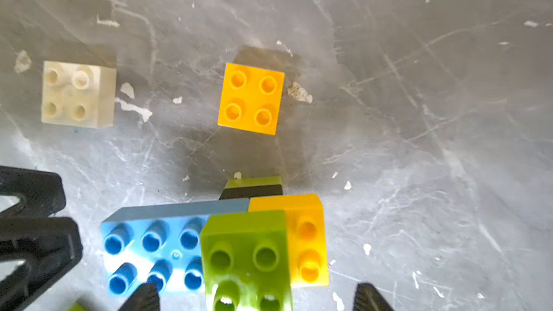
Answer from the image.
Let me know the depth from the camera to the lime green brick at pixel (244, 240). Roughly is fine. Roughly 11cm
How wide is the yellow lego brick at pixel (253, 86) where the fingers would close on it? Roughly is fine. Roughly 3cm
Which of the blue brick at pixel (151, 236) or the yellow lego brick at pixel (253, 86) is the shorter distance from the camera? The blue brick
